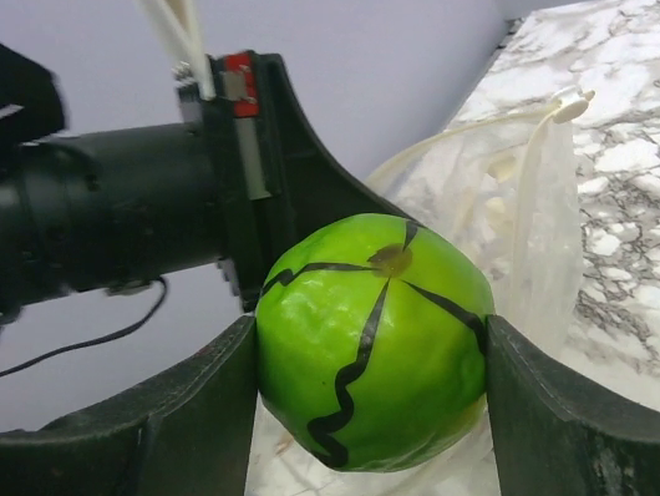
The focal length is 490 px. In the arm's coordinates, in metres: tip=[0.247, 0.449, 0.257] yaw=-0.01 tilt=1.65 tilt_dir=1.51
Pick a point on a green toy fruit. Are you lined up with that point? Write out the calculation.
Green toy fruit: pixel (372, 312)
Spot straight below the gripper: (376, 330)
Offset right in the picture: about 0.014 m
Offset up in the picture: about -0.013 m, after correcting for the viewing angle (in raw pixels, the point is above the landing spot)
Picture right, in the arm's axes = (cos(yaw), sin(yaw)) = (cos(-0.01), sin(-0.01)) = (1.000, -0.010)
Picture up, in the arm's axes = (-sin(yaw), cos(yaw)) = (0.010, 1.000)
Move = offset right * picture right + offset up * picture up = 0.014 * (1.000, -0.010) + (-0.013) * (0.010, 1.000) = (0.014, -0.013) m
New position = tip + move = (0.247, 0.449) + (0.014, -0.013) = (0.261, 0.436) m
Length of the move = sqrt(0.014^2 + (-0.013)^2) = 0.019 m
Lined up (within 0.02 m)? 0.019 < 0.02, so yes
